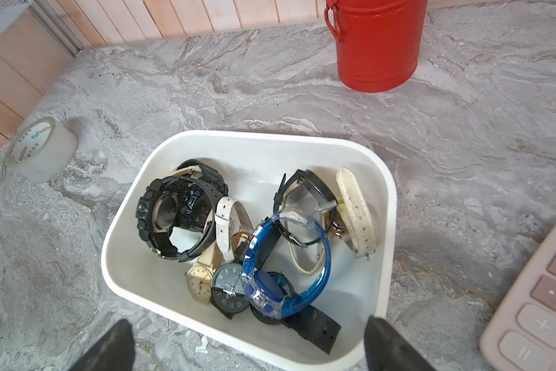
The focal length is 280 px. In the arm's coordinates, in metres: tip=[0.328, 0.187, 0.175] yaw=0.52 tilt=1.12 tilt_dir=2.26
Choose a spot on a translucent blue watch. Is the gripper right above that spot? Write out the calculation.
Translucent blue watch: at (275, 305)
Going straight down, the gripper lands at: (307, 361)
Error right in the image ~ -0.026 m
Error up in the image ~ 0.037 m
Image right, in the arm's axes = (cos(yaw), sin(yaw)) = (cos(0.52), sin(0.52)) = (0.868, 0.497)
Image up, in the arm's axes = (-sin(yaw), cos(yaw)) = (-0.497, 0.868)
Move = error right * image right + error up * image up = -0.026 * (0.868, 0.497) + 0.037 * (-0.497, 0.868) = (-0.041, 0.019) m
New position = tip + move = (0.328, 0.187) + (-0.041, 0.019) = (0.287, 0.206) m
Distance to move = sqrt((-0.041)**2 + 0.019**2) = 0.045 m
Lined up (within 0.02 m)? 0.045 >= 0.02, so no
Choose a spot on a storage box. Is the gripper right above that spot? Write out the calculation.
Storage box: at (253, 158)
Going straight down, the gripper lands at: (307, 361)
Error right in the image ~ -0.043 m
Error up in the image ~ 0.174 m
Image right, in the arm's axes = (cos(yaw), sin(yaw)) = (cos(0.52), sin(0.52)) = (0.868, 0.497)
Image up, in the arm's axes = (-sin(yaw), cos(yaw)) = (-0.497, 0.868)
Move = error right * image right + error up * image up = -0.043 * (0.868, 0.497) + 0.174 * (-0.497, 0.868) = (-0.124, 0.130) m
New position = tip + move = (0.328, 0.187) + (-0.124, 0.130) = (0.204, 0.317) m
Distance to move = sqrt((-0.124)**2 + 0.130**2) = 0.180 m
Lined up (within 0.02 m)? 0.180 >= 0.02, so no
